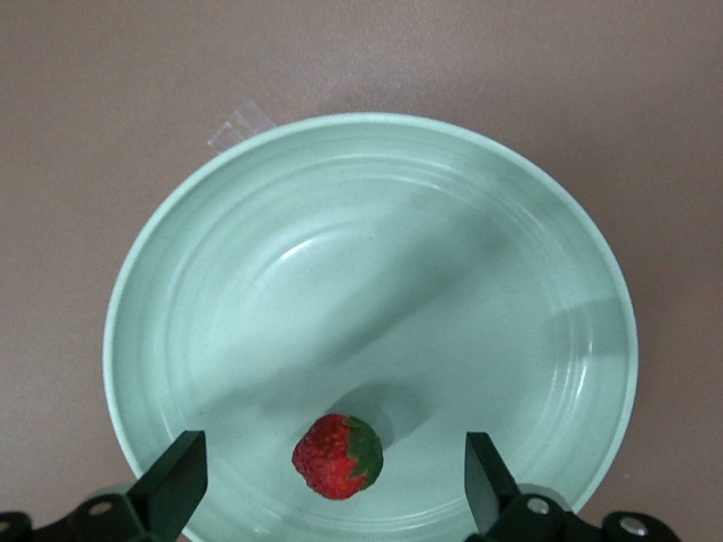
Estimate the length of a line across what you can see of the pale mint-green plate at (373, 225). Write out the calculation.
Actual size ≈ 19.0 cm
Edge pixels: (105, 328), (636, 328)
Apparent size = 636 - 105 = 531 px
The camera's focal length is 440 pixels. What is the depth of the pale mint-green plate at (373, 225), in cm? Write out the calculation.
Distance = focal length × actual size / apparent size = 440 × 19.0 / 531 = 15.7 cm
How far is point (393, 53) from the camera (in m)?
0.161
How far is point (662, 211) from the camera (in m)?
0.173
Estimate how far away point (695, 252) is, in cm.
17.6
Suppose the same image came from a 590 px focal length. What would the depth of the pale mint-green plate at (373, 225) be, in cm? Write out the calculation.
Distance = focal length × actual size / apparent size = 590 × 19.0 / 531 = 21.1 cm
